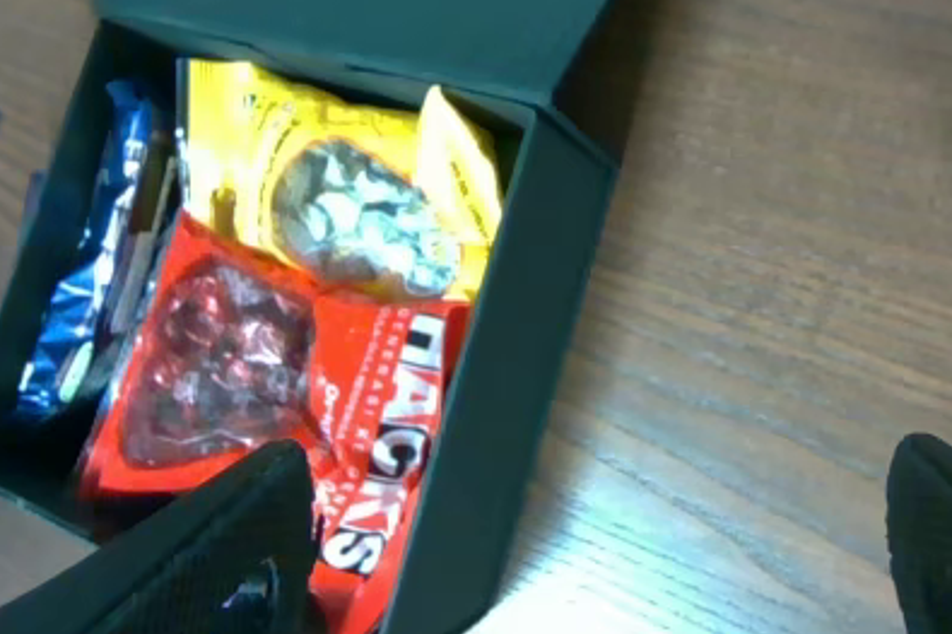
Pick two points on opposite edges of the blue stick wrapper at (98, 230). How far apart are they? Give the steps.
True span ≈ 13.3 cm
Edges: (42, 421), (139, 93)
Apparent span = √((139 − 42)² + (421 − 93)²) = 342 px
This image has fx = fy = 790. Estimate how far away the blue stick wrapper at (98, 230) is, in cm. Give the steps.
Distance = focal length × true span / apparent span = 790 × 13.3 / 342 = 30.7 cm
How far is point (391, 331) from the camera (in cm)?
25.4
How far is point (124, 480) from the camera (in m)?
0.278
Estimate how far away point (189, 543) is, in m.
0.068
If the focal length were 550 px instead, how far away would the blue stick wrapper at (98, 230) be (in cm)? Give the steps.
Distance = focal length × true span / apparent span = 550 × 13.3 / 342 = 21.4 cm
